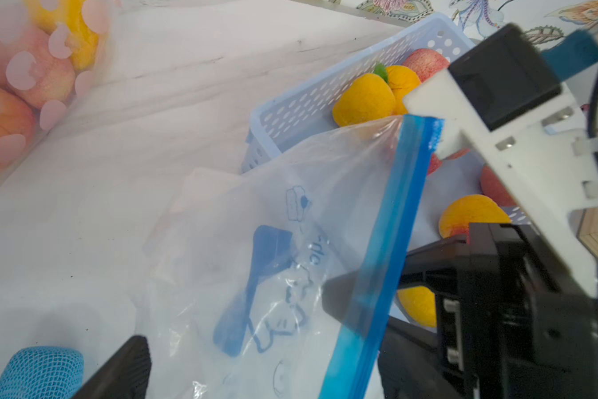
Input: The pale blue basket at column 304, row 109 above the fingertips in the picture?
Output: yes
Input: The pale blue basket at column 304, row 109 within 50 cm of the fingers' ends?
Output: yes
